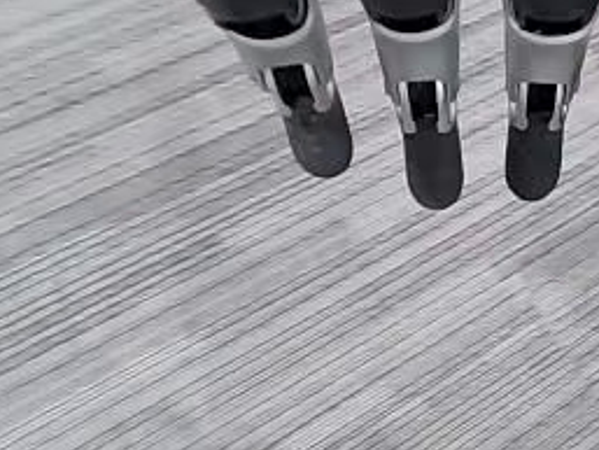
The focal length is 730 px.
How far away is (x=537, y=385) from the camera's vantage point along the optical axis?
544mm

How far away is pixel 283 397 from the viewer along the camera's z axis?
0.547 metres

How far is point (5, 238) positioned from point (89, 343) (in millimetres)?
98

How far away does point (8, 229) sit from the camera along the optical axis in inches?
23.22

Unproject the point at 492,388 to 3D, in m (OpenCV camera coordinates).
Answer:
(0.148, 0.127, 0.545)

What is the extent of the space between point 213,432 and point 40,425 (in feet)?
0.368

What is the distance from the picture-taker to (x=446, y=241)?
0.583 metres

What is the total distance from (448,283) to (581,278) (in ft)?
0.372

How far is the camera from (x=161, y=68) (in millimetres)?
628

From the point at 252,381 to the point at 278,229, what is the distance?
0.118 meters

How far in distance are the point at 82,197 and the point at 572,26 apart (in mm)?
502

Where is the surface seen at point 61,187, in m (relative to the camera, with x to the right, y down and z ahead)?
(-0.168, -0.025, 0.598)

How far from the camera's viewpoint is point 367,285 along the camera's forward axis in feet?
1.879

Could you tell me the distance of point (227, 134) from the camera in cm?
61.1

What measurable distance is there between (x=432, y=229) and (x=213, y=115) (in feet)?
0.638

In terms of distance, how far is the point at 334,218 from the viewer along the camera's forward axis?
59.0cm

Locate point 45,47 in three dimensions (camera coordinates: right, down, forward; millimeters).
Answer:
(-186, -133, 633)

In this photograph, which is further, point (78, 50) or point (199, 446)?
point (78, 50)

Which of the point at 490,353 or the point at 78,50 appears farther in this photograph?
the point at 78,50

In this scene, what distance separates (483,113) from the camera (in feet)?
2.032
